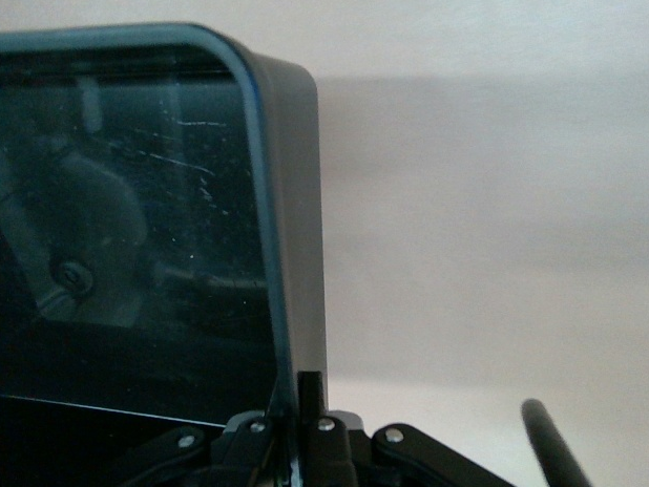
Quick one: depth of the spot at (266, 122)? ~9.3 cm
Is distance camera to the spot at (57, 32) smaller than 6 cm? nope
the camera and the spot at (214, 150) more than 40 cm apart? nope
What's farther from the viewpoint: the spot at (0, 208) or the spot at (470, 294)? the spot at (470, 294)
Depth to the spot at (272, 295), please. ~11.4 cm
What's the range from the camera to the spot at (58, 37)? ~10.1 cm
